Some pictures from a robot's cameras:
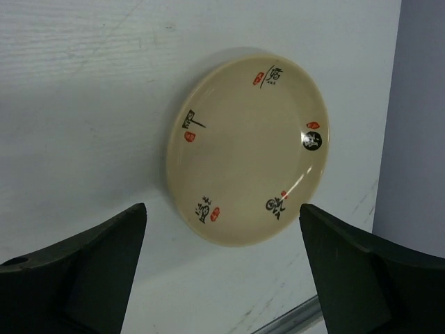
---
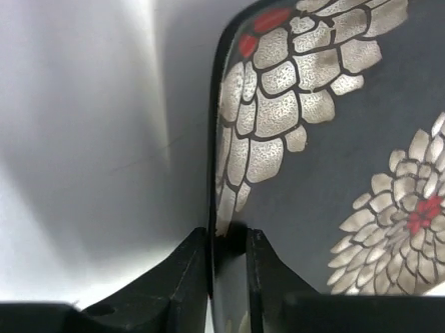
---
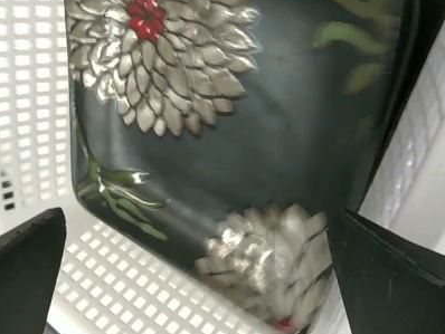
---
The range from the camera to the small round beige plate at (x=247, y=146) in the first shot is 22 cm.
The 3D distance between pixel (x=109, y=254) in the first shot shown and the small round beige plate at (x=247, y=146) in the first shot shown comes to 14 cm.
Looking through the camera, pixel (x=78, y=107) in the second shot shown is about 10 cm away.
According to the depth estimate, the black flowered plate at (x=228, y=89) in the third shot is 21 cm from the camera.
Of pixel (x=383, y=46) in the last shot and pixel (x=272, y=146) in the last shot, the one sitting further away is pixel (x=272, y=146) in the last shot.
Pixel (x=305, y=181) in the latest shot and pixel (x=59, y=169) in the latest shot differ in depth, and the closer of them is pixel (x=305, y=181) in the latest shot.
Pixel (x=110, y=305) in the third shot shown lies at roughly 32 cm from the camera.
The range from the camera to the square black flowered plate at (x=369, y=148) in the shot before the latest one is 15 cm.
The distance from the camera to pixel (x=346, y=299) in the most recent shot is 13 cm.
